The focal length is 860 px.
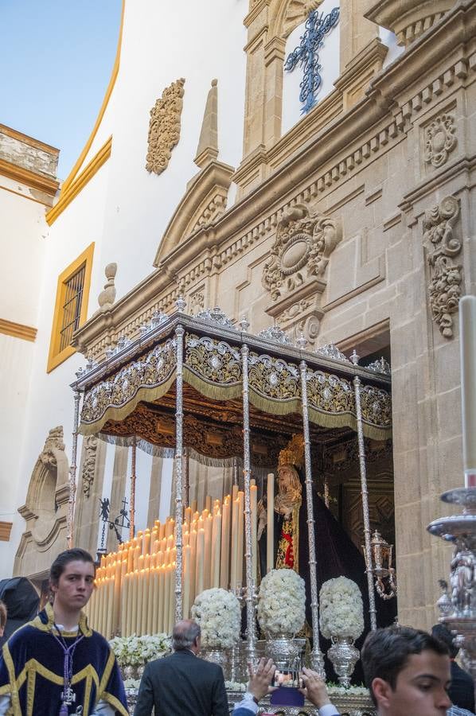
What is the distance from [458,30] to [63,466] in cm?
1001

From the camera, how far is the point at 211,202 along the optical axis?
11.4 m

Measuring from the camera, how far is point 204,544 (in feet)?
23.1

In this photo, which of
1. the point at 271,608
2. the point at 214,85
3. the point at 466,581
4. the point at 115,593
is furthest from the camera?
the point at 214,85

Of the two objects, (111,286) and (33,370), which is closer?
(111,286)

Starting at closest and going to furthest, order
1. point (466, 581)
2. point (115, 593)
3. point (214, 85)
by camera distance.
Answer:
1. point (466, 581)
2. point (115, 593)
3. point (214, 85)

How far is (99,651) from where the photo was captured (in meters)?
3.71

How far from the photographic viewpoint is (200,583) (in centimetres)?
685

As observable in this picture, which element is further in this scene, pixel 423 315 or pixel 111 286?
pixel 111 286

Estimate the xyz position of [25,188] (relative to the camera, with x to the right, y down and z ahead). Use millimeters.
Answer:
(-4704, -3768, 19078)

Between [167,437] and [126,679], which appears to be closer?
[126,679]

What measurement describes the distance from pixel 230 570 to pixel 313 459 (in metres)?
1.56

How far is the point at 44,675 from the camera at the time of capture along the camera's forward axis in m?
3.52

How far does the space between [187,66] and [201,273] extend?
4.38 metres

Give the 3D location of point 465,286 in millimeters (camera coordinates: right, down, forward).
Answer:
(1781, -558, 6742)

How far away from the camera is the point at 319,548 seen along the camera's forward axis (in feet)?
25.7

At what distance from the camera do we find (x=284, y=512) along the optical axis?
26.6 ft

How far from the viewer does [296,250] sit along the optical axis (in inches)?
357

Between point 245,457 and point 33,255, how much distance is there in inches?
514

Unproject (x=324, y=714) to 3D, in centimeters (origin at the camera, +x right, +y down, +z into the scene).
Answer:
(28, 114, 275)

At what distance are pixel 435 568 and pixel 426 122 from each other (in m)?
3.88

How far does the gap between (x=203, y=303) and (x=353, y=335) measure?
3.12 m

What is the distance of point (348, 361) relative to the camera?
25.2 ft
